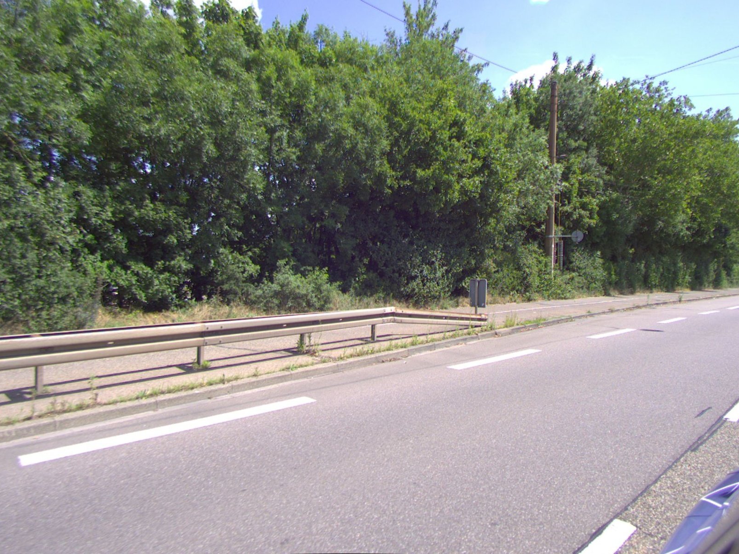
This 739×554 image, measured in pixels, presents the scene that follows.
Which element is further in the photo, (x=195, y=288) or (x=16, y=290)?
(x=195, y=288)

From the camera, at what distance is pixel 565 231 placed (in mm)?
27953

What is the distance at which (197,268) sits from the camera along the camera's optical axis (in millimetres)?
11670

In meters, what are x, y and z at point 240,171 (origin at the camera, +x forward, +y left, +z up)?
(11.77, 3.36, 2.64)

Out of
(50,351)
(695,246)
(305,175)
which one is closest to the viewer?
(50,351)

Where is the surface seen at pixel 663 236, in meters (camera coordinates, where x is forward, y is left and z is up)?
(40.04, -24.86, 3.34)

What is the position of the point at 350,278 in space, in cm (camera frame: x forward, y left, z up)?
(1465, 62, -3)

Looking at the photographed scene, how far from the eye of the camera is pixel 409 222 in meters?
16.7

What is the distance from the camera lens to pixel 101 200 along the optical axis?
9404 millimetres

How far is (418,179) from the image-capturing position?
14691 mm

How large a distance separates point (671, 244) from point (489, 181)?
33423 millimetres

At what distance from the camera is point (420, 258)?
16.4 m

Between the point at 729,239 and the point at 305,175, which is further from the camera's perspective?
the point at 729,239

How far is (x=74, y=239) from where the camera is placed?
879cm

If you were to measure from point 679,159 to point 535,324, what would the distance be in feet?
89.3

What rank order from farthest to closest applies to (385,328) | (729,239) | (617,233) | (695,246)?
(729,239) > (695,246) > (617,233) > (385,328)

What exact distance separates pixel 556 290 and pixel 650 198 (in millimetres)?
15316

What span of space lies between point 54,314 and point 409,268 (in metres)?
10.8

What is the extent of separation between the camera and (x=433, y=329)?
37.4 ft

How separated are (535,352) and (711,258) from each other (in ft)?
177

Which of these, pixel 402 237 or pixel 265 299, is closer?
pixel 265 299

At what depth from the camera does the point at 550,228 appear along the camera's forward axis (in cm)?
2555

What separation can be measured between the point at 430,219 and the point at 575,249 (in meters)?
15.1
